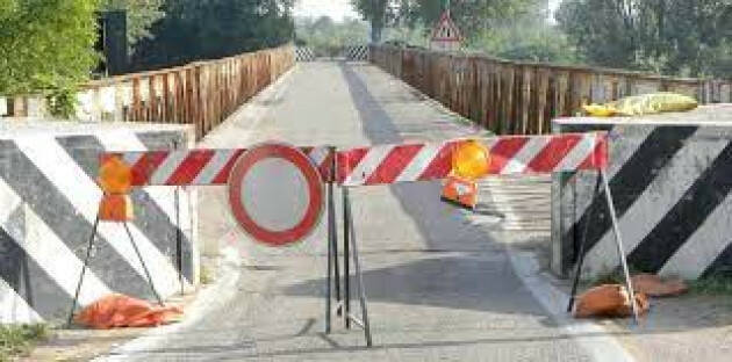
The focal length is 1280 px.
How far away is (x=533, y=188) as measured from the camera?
13.4 metres

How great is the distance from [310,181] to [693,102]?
12.9 feet

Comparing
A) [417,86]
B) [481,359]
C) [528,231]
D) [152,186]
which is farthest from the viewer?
[417,86]

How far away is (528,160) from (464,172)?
0.42 metres

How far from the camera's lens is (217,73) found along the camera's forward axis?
80.6 feet

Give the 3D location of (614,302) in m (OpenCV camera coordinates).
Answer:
(1.42, 0.69, 7.33)

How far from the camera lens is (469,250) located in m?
9.86

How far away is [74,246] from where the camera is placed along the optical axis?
7762 millimetres

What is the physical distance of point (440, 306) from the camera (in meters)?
7.79

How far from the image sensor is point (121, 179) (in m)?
7.53

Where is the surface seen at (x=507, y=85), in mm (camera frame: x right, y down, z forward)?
(2114, -1436, 19203)

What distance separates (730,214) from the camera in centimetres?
811

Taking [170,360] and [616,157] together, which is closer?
[170,360]

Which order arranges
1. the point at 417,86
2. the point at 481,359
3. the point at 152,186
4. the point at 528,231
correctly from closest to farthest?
the point at 481,359
the point at 152,186
the point at 528,231
the point at 417,86

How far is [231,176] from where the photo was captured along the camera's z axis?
7.30 m

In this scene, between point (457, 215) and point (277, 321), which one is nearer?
point (277, 321)

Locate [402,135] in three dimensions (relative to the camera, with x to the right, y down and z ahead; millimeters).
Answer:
(592, -742, 20734)

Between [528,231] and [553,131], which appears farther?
[528,231]

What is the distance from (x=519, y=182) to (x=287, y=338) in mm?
7196

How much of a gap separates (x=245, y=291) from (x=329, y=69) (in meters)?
62.7

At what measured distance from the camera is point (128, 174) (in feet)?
24.6

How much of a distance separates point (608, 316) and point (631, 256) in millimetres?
1093

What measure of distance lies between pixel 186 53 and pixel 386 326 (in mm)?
62813
